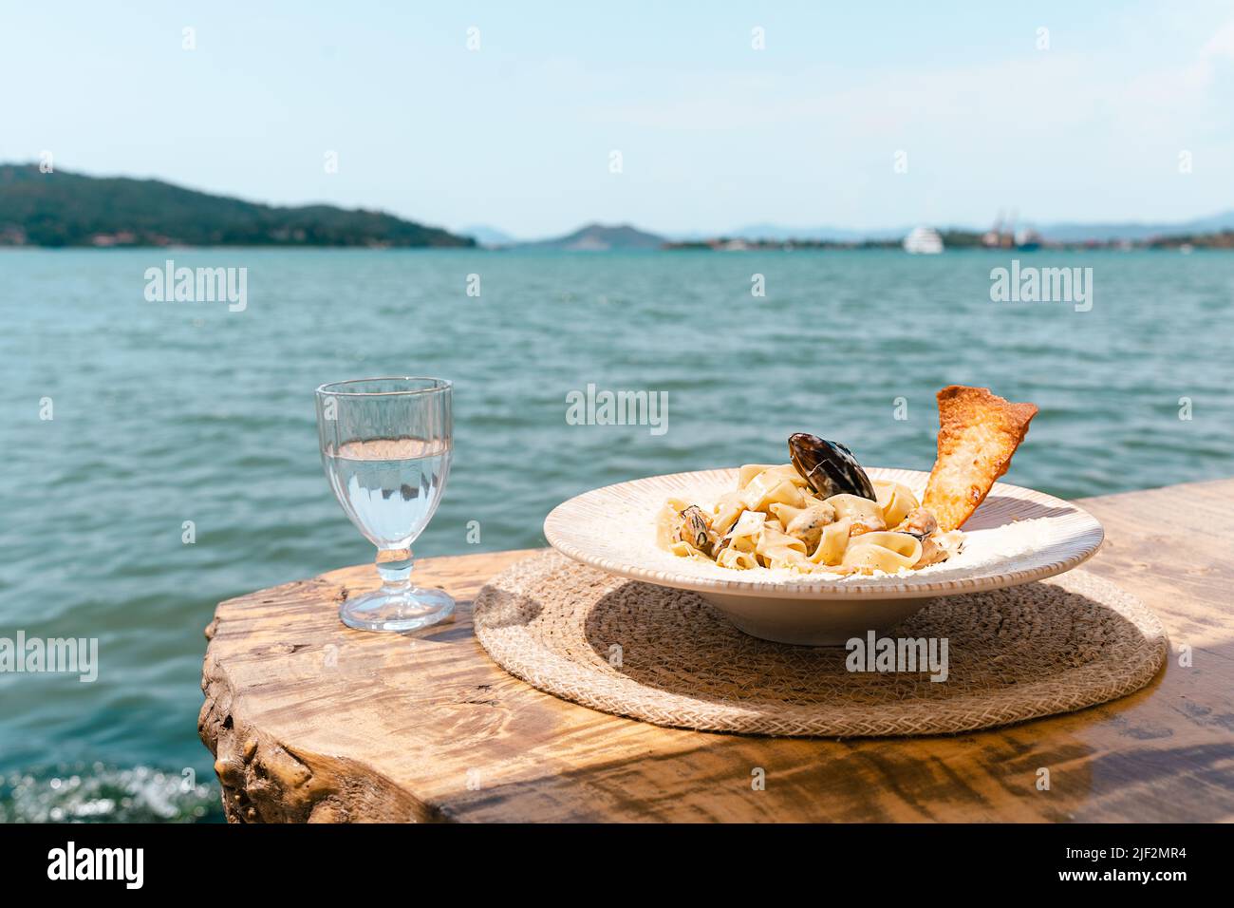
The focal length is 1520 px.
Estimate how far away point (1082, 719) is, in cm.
70.9
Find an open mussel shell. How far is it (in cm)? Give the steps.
Location: (828, 467)
Edge pixels: (789, 440), (876, 500)
Size in the image = √((876 - 789)² + (500 - 440)²) = 106 px
Physical size ≈ 5.6 cm
Depth = focal length × physical size / size in the image = 1520 × 5.6 / 106 = 80.3 cm
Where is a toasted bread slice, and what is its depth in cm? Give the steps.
Location: (971, 450)
Edge pixels: (941, 528), (994, 394)
Size in the image = √((994 - 941)² + (528 - 394)²) = 144 px
Physical size ≈ 8.0 cm
Depth = focal length × physical size / size in the image = 1520 × 8.0 / 144 = 84.4 cm
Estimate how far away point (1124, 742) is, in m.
0.687
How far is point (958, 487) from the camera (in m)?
0.829
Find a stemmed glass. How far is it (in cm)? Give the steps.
Location: (387, 484)
Edge pixels: (383, 378), (398, 630)
Size in the image = √((398 - 383)² + (630 - 378)²) = 252 px
Physical size ≈ 13.4 cm
Depth = focal length × physical size / size in the image = 1520 × 13.4 / 252 = 80.8 cm
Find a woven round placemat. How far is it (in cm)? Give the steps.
Location: (805, 681)
Edge pixels: (484, 646), (1160, 666)
Size in the image = √((1160 - 484)² + (666 - 646)²) = 676 px
Physical size ≈ 34.2 cm
Depth = focal length × physical size / size in the image = 1520 × 34.2 / 676 = 76.9 cm
